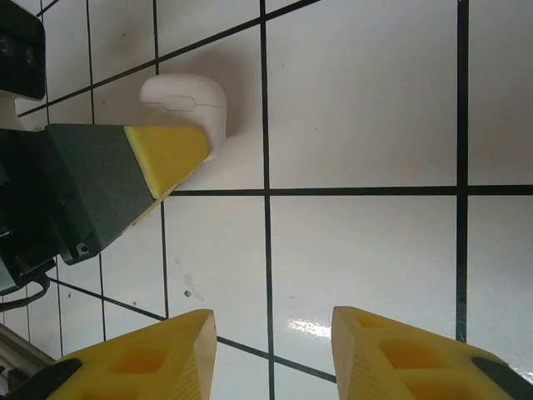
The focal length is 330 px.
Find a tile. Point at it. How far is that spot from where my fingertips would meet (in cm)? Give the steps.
Where the fingertips would meet: at (273, 324), depth ≈ 9.3 cm
Tile: at (363, 96), depth ≈ 15.7 cm
Forward = object depth − fingertip depth = 15.7 − 9.3 = 6.4 cm
Right of the fingertips ≈ 4.5 cm
Down from the fingertips ≈ -8.6 cm
Total distance = √(forward² + right² + down²) = √(6.4² + 4.5² + (-8.6)²) = 11.6 cm
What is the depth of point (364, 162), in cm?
15.9
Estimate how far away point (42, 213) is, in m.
0.15
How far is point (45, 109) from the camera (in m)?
0.37
